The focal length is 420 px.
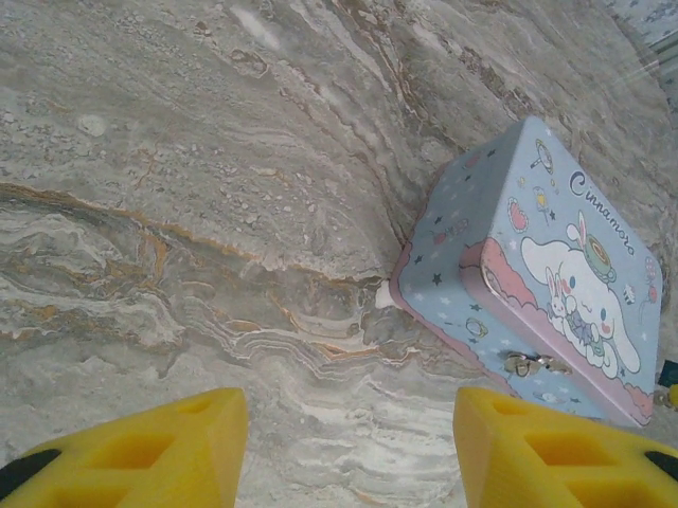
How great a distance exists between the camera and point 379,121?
0.937ft

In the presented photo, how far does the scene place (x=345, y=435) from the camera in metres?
0.22

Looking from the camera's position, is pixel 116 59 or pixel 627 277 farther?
pixel 627 277

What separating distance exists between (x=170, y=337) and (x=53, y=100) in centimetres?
11.6

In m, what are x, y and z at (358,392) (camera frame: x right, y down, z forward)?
(0.008, 0.077, 0.233)

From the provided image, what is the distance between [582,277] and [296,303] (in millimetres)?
170

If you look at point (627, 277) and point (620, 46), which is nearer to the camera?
point (627, 277)

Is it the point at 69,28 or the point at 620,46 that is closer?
the point at 69,28

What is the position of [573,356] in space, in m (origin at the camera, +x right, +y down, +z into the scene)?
(0.125, 0.055, 0.224)

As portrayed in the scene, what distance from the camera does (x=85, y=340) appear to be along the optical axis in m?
0.17

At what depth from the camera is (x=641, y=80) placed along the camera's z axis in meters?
0.59

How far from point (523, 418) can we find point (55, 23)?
239 mm

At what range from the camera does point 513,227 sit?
217 millimetres

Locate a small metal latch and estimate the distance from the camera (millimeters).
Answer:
(521, 364), 247 millimeters

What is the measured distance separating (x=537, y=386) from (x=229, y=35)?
0.29 meters

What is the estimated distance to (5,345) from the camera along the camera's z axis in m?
0.15

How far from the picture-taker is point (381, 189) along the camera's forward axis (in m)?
0.27

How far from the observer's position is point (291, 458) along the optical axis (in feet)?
0.67

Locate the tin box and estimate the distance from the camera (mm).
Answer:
[540,265], 225 mm
